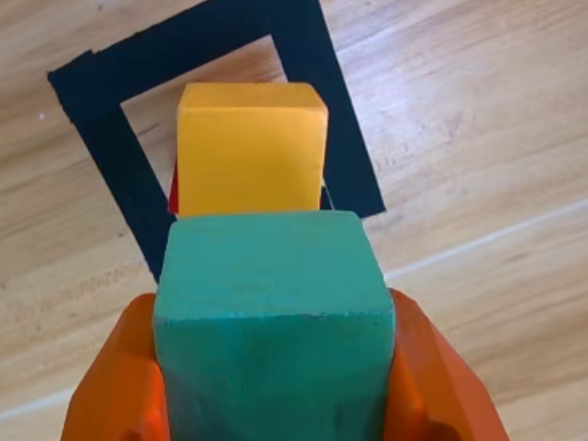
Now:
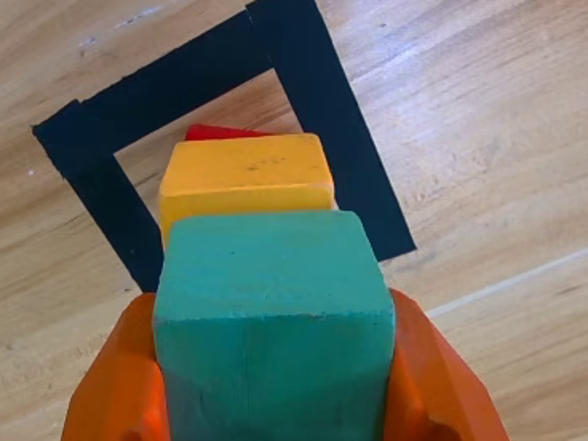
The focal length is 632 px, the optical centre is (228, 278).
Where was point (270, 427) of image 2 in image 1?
moved
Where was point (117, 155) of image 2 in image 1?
[123, 105]
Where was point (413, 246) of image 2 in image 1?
[383, 208]
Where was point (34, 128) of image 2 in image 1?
[49, 74]
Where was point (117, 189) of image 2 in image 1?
[120, 137]
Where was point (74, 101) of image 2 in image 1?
[88, 51]
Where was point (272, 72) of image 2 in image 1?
[269, 38]
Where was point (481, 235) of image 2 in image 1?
[443, 201]
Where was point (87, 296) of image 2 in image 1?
[82, 239]
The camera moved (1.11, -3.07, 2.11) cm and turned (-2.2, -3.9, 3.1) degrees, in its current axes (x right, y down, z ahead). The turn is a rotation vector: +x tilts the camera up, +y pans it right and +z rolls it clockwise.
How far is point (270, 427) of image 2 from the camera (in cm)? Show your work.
Match in image 1: it moved, so can't triangulate
Depth by eye ≈ 11.8 cm
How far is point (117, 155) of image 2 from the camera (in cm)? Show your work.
Match in image 1: (123, 105)
Lens distortion: small
Without the rotation = (123, 105) rotated by (2.2, 3.9, -3.1) degrees = (156, 85)
Parallax in y = 85 − 155 = -70 px
Pixels from centre = 85 − 278 = -193 px
Depth = (focal length × move down − pixels from centre × move ahead) ÷ parallax = (632 × (-3.07) − (-193) × 2.11) ÷ (-70) = (-1940.24 − (-407.23)) ÷ (-70) = -1533.01 ÷ (-70) = 21.9 cm
